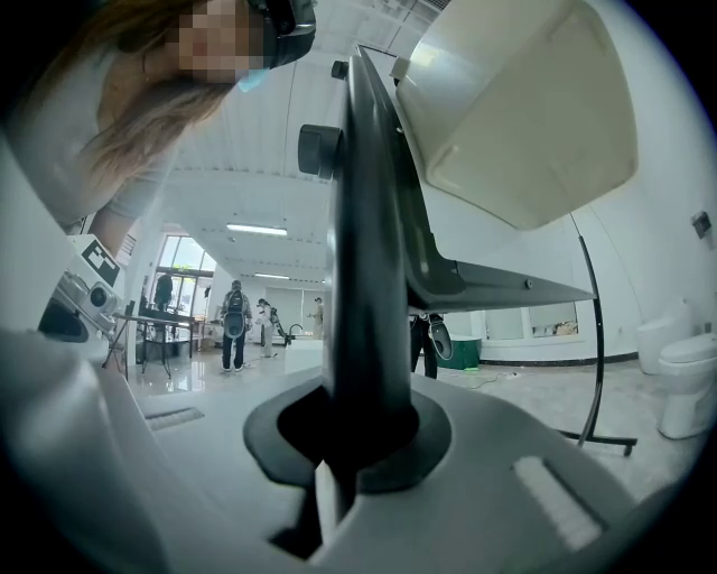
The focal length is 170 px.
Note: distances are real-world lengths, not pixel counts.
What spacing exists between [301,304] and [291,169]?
5.673m

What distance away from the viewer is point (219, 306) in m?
5.459

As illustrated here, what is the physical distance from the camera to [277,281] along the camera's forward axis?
21.343ft

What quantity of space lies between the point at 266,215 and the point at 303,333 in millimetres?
5016

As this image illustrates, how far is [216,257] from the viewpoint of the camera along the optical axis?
4.269 metres

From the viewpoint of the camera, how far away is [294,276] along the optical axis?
6.235 meters

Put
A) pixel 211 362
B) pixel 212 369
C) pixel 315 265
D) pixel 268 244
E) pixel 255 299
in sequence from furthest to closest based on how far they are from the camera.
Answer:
pixel 255 299 > pixel 315 265 > pixel 268 244 > pixel 211 362 > pixel 212 369

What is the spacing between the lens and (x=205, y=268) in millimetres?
5741

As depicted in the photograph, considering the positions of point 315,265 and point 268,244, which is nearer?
point 268,244

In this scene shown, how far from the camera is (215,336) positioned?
4191 mm

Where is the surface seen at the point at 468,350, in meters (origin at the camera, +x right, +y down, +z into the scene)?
(1.804, 1.097, 2.355)

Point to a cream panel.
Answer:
[525, 101]

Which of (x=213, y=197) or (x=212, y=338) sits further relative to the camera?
(x=212, y=338)

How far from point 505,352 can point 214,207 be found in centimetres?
561.8

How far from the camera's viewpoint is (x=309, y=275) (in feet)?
20.441

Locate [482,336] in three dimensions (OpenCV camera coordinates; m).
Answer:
(2.303, 0.997, 2.638)

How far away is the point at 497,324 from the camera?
8.064 ft

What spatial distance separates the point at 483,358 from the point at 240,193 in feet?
16.386
